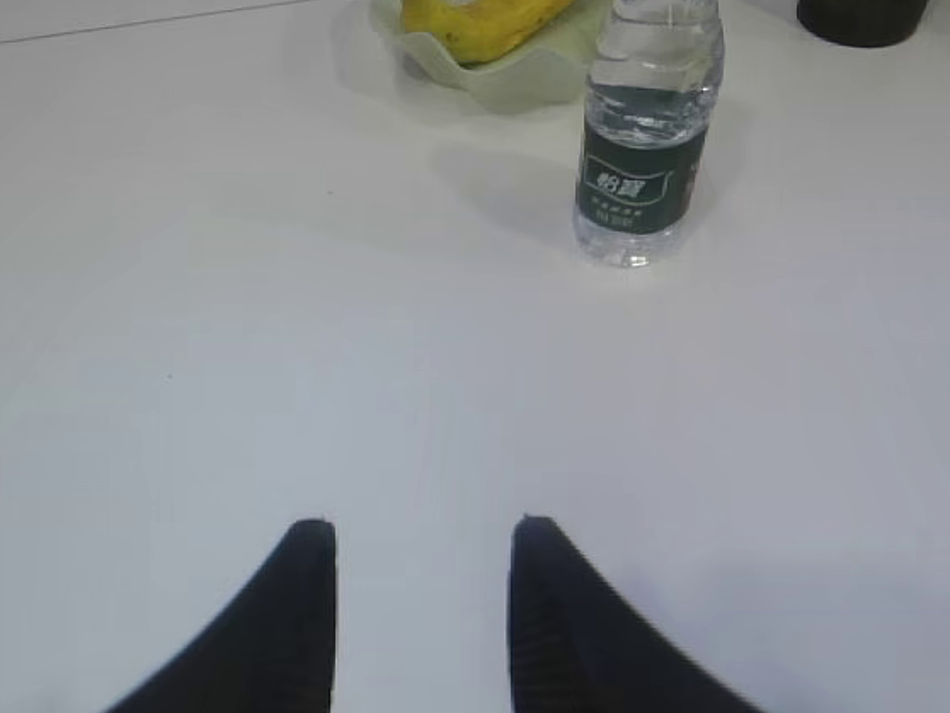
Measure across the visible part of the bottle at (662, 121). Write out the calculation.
Actual size: about 5.7 cm
Edges: (586, 102), (705, 132)
Apparent size = sqrt((705 - 586)^2 + (132 - 102)^2) = 123 px
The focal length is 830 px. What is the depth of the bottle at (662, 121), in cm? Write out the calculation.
Depth = focal length * actual size / apparent size = 830 * 5.7 / 123 = 38.5 cm
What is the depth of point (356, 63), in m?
0.594
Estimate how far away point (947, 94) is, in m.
0.527
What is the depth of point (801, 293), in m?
0.434
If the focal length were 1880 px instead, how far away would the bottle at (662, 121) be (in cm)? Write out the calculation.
Depth = focal length * actual size / apparent size = 1880 * 5.7 / 123 = 87.1 cm
